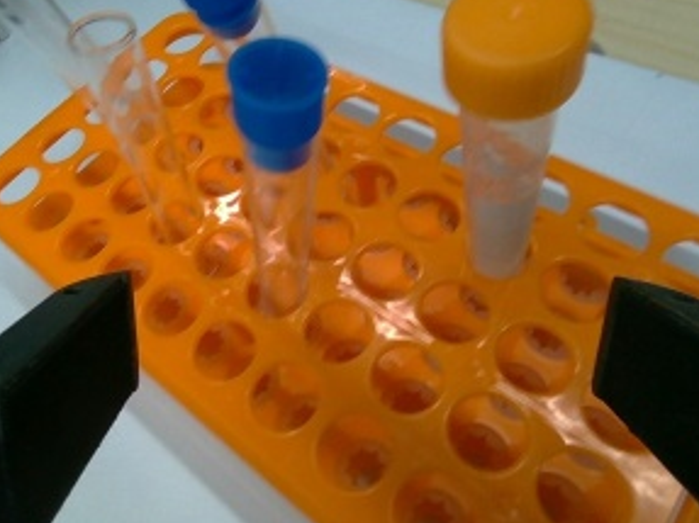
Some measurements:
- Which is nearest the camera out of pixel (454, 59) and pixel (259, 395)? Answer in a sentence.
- Pixel (454, 59) is closest.
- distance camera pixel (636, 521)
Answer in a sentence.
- It's 4.5 inches away.
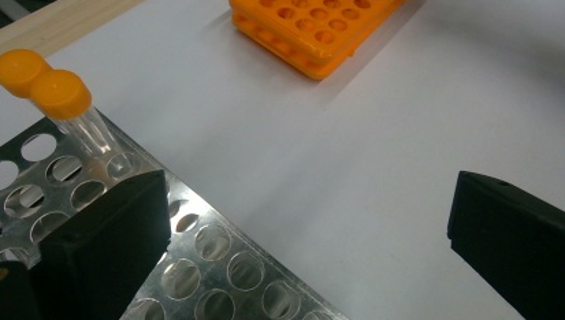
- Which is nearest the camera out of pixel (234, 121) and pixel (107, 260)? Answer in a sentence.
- Pixel (107, 260) is closest.
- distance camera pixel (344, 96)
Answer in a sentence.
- It's 11.9 inches away.
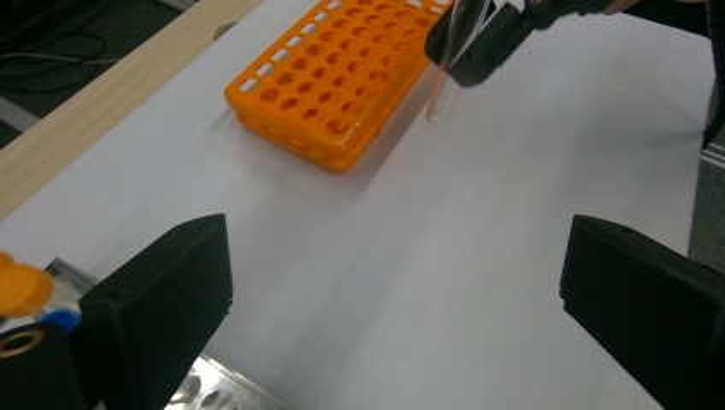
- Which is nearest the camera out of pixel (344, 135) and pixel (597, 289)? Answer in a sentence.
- Pixel (597, 289) is closest.
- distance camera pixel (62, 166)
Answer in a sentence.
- It's 14.1 inches away.
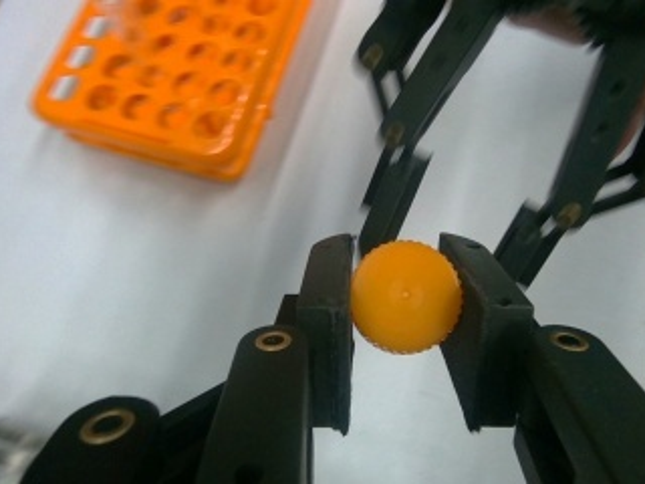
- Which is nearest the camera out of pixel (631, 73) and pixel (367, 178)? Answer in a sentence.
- Pixel (631, 73) is closest.
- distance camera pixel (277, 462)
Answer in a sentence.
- It's 1.9 inches away.
